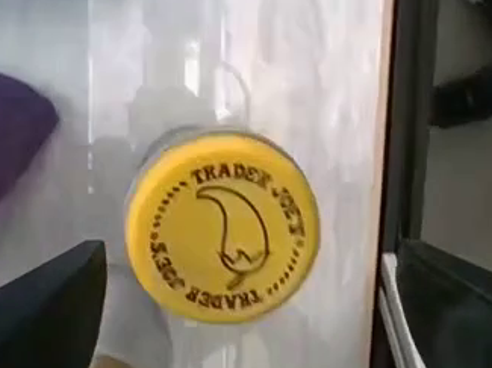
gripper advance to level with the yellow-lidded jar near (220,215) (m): 0.011
